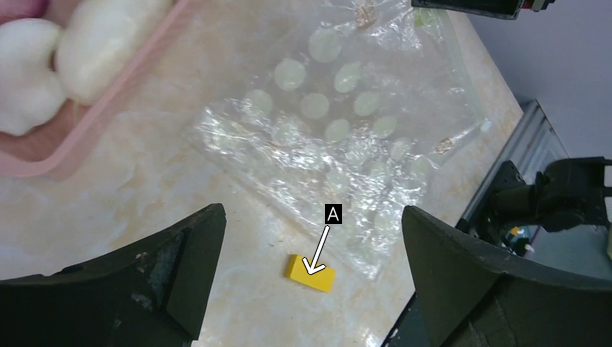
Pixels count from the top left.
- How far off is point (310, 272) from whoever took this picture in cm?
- Approx. 32.0 cm.
